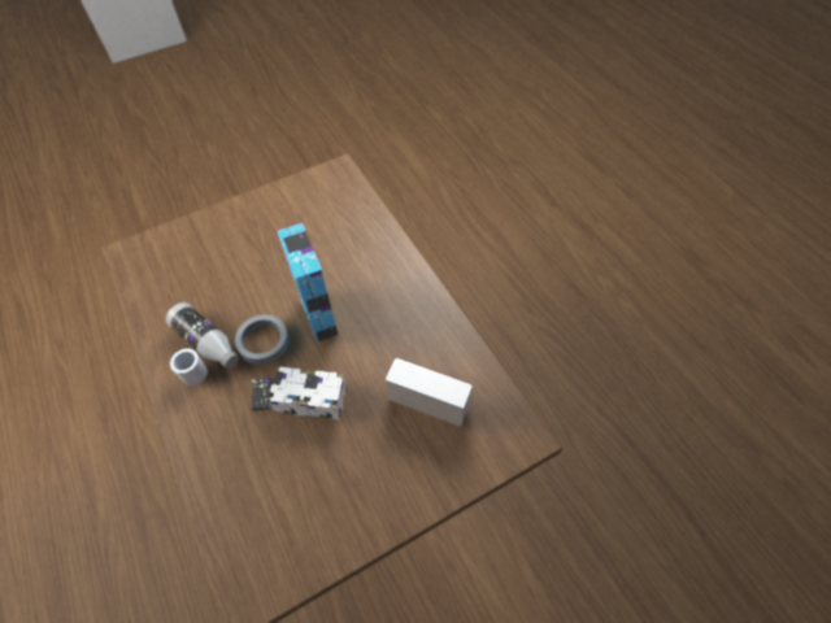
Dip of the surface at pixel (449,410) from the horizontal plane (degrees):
89 deg
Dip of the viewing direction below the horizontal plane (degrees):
57 deg
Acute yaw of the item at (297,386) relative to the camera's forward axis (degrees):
81 deg
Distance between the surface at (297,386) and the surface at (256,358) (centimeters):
12.0 cm
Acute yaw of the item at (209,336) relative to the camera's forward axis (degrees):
48 deg
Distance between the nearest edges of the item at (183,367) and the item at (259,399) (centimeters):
9.3 cm
